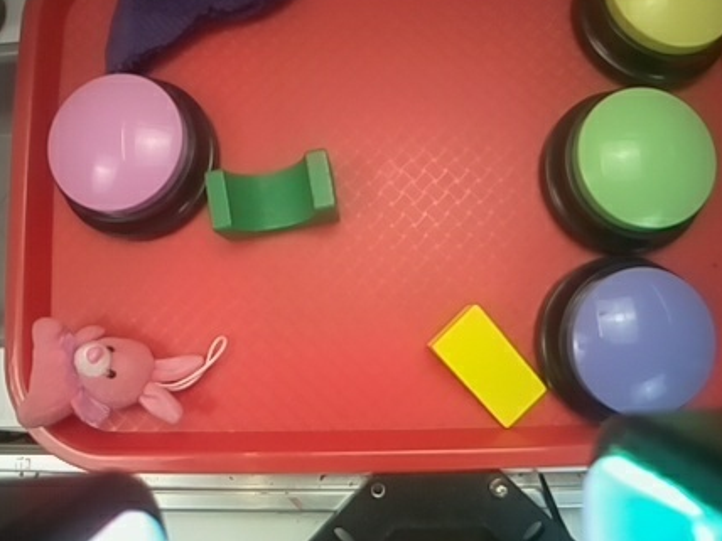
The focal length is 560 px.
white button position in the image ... Not in frame.
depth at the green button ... 26.0 cm.
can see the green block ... 1.
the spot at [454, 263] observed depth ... 29.4 cm.
